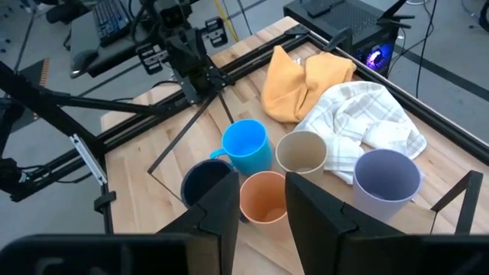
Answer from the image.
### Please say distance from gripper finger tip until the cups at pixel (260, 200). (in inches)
11.9

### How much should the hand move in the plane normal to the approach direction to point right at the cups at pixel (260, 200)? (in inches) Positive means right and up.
0.7, -6.9

